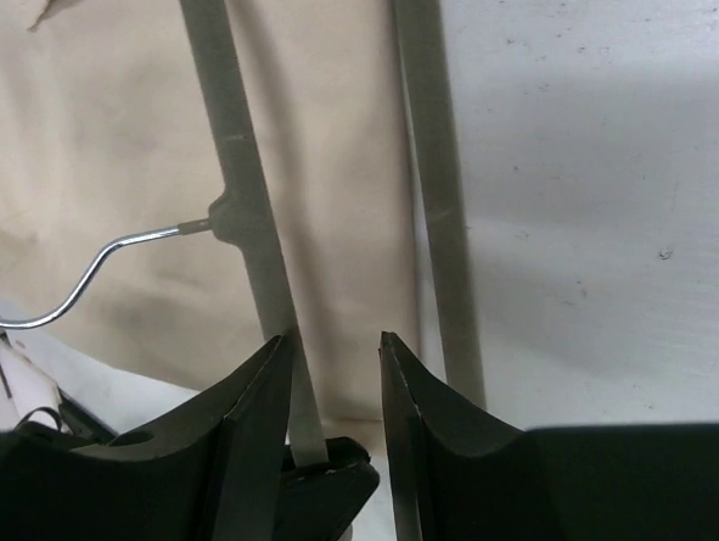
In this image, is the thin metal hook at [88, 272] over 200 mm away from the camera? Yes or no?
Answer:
Yes
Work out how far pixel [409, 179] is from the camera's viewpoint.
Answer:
15.8 cm from the camera.
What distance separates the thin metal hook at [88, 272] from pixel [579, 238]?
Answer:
Straight line: 25.5 cm.
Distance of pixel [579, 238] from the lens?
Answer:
Roughly 13.2 cm from the viewpoint.
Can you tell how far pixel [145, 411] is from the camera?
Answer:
Somewhere near 37.5 cm.
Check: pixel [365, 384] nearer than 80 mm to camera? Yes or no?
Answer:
No
